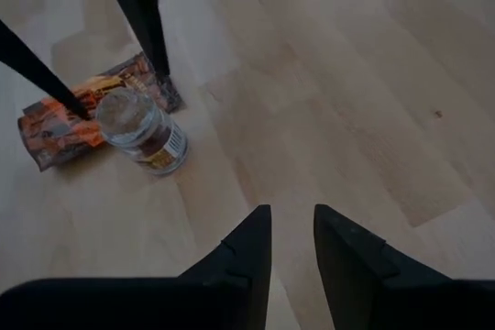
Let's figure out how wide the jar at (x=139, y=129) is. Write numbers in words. Four centimetres
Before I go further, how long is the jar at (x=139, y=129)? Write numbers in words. Seven centimetres
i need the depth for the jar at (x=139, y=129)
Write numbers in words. Eighteen centimetres
